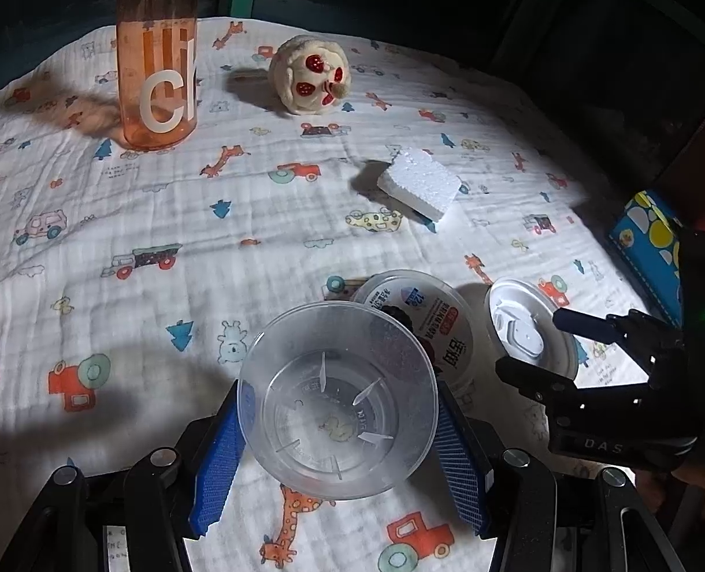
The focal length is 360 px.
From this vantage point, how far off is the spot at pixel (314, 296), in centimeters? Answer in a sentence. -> The distance from the camera to the spot at pixel (314, 296) is 22.2 cm.
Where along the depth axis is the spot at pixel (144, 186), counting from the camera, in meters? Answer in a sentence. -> Measured from the camera, the spot at pixel (144, 186) is 0.239 m away.
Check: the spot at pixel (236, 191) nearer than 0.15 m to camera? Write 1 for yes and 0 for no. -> 0
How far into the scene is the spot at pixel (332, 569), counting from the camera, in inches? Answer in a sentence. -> From the viewpoint of this photo, the spot at pixel (332, 569) is 5.2 in away.
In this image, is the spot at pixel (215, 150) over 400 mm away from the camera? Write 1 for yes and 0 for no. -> 0
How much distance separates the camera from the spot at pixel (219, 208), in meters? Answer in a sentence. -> The z-distance from the camera to the spot at pixel (219, 208) is 0.245 m.
